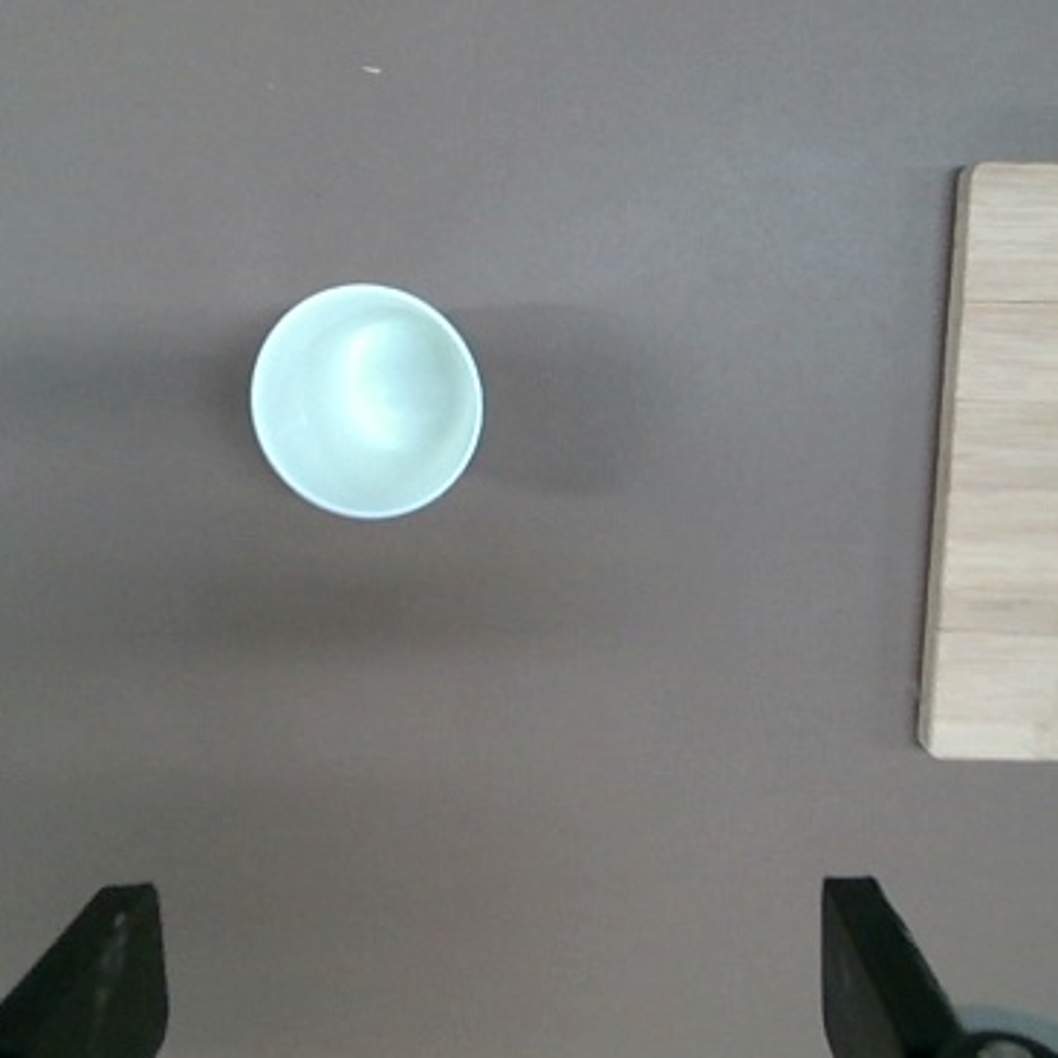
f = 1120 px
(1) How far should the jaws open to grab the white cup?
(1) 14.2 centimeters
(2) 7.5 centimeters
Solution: 2
